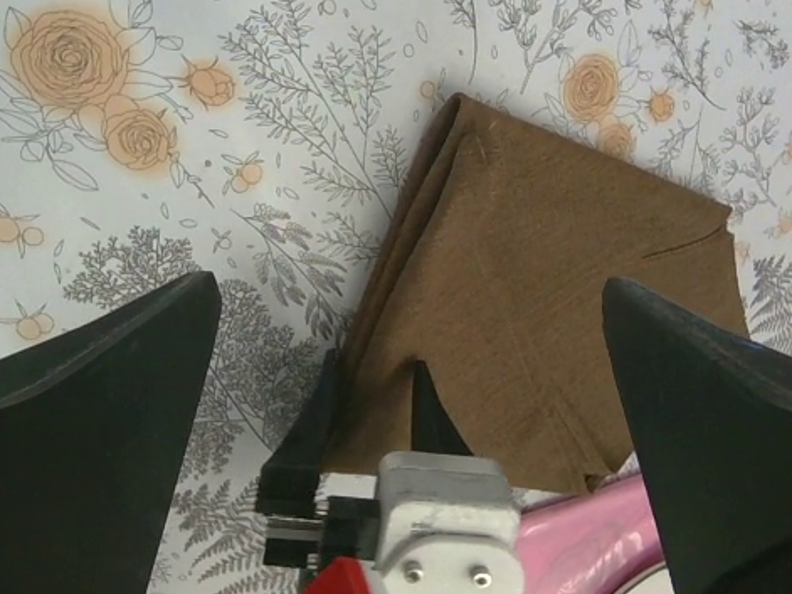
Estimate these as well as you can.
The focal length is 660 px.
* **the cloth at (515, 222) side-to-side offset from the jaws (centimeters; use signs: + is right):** 5.8
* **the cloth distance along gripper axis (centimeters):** 15.5
